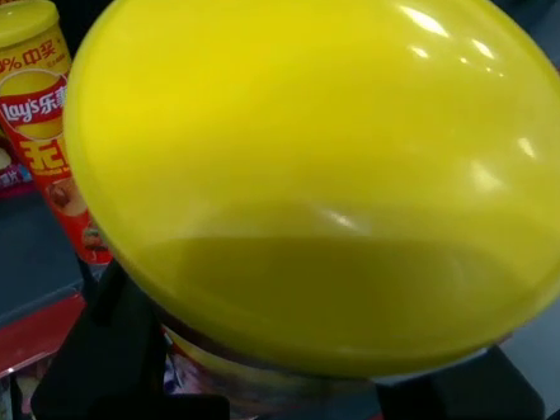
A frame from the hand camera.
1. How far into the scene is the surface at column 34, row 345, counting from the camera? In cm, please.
31.4 cm
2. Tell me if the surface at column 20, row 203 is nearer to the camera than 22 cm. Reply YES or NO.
NO
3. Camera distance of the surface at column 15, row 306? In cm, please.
32.2 cm
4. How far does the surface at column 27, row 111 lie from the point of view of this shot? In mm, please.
248 mm
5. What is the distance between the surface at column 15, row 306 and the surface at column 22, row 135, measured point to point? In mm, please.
156 mm
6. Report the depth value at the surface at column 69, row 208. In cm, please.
30.6 cm
